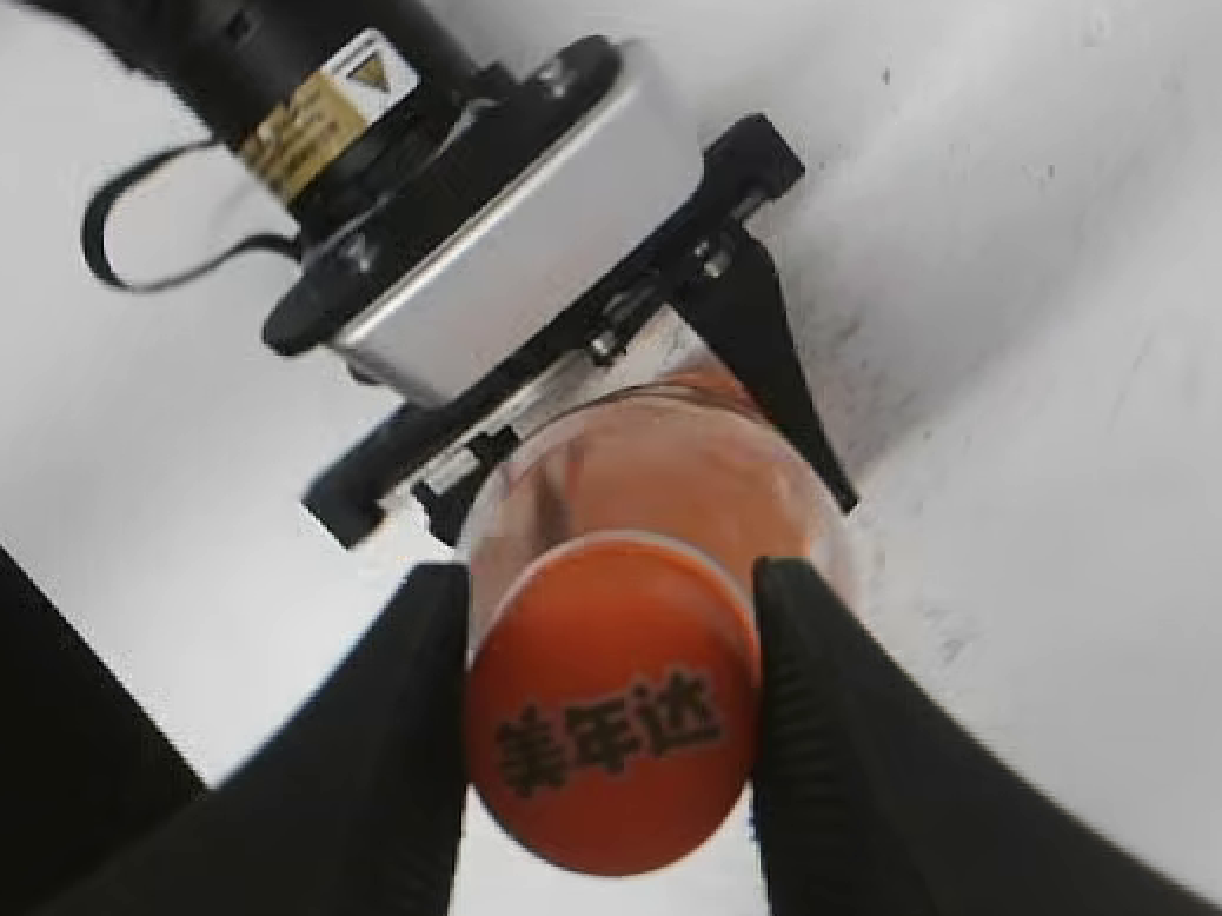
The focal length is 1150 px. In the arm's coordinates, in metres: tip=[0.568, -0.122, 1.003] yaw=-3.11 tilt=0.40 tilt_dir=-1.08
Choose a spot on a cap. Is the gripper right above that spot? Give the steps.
Cap: at (608, 735)
Spot straight below the gripper: (616, 661)
Error right in the picture ≈ 0.003 m
Error up in the picture ≈ 0.000 m
Picture right, in the arm's axes = (cos(yaw), sin(yaw)) = (cos(-3.11), sin(-3.11)) = (-1.000, -0.032)
Picture up, in the arm's axes = (-sin(yaw), cos(yaw)) = (0.032, -1.000)
Move = error right × picture right + error up × picture up = 0.003 × (-1.000, -0.032) + 0.000 × (0.032, -1.000) = (-0.003, 0.000) m
Target = tip + move = (0.568, -0.122) + (-0.003, 0.000) = (0.565, -0.122) m
Distance to move = √((-0.003)² + 0.000²) = 0.003 m
Lined up (within 0.02 m)? 0.003 < 0.02, so yes
